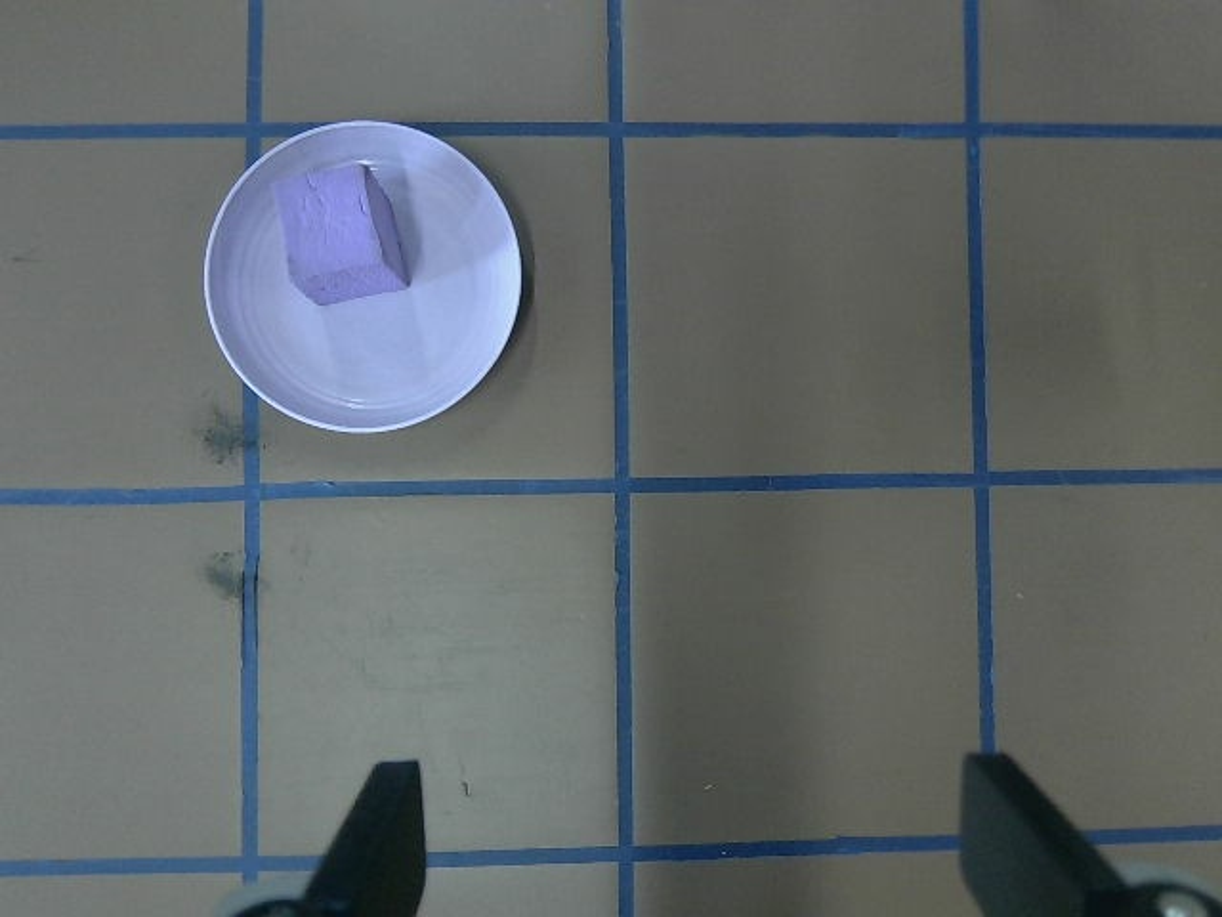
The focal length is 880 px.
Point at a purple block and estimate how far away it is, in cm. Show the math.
Pixel: (337, 218)
Edge pixels: (327, 170), (352, 296)
Size in pixels = sqrt((352 - 327)^2 + (296 - 170)^2) = 128 px
True size: about 7.6 cm
Depth = focal length * true size / size in pixels = 880 * 7.6 / 128 = 52.2 cm
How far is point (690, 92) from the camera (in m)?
0.598
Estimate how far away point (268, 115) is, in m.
0.587
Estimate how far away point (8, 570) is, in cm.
56.7
